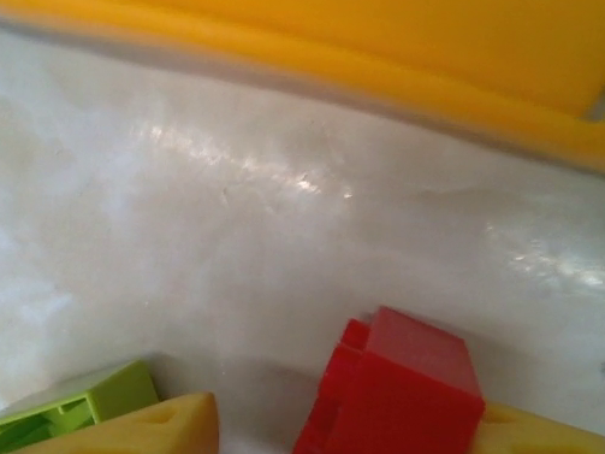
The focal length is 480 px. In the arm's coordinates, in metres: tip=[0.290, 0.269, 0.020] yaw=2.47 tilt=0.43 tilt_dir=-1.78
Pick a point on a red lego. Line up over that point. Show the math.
Red lego: at (386, 425)
Going straight down, the gripper lands at: (326, 416)
Offset right in the picture ≈ 0.014 m
Offset up in the picture ≈ 0.008 m
Picture right, in the arm's axes = (cos(yaw), sin(yaw)) = (cos(2.47), sin(2.47)) = (-0.783, 0.622)
Picture up, in the arm's axes = (-sin(yaw), cos(yaw)) = (-0.622, -0.783)
Move = offset right × picture right + offset up × picture up = 0.014 × (-0.783, 0.622) + 0.008 × (-0.622, -0.783) = (-0.016, 0.002) m
Goal = tip + move = (0.290, 0.269) + (-0.016, 0.002) = (0.274, 0.271) m
Distance to move = √((-0.016)² + 0.002²) = 0.016 m
Lined up already (within 0.02 m)? 0.016 < 0.02, so yes
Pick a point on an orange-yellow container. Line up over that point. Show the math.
Orange-yellow container: at (360, 16)
Going straight down, the gripper lands at: (326, 416)
Offset right in the picture ≈ 0.010 m
Offset up in the picture ≈ 0.066 m
Picture right, in the arm's axes = (cos(yaw), sin(yaw)) = (cos(2.47), sin(2.47)) = (-0.783, 0.622)
Picture up, in the arm's axes = (-sin(yaw), cos(yaw)) = (-0.622, -0.783)
Move = offset right × picture right + offset up × picture up = 0.010 × (-0.783, 0.622) + 0.066 × (-0.622, -0.783) = (-0.049, -0.045) m
Goal = tip + move = (0.290, 0.269) + (-0.049, -0.045) = (0.241, 0.224) m
Distance to move = √((-0.049)² + (-0.045)²) = 0.067 m
Lined up already (within 0.02 m)? 0.067 ≥ 0.02, so no
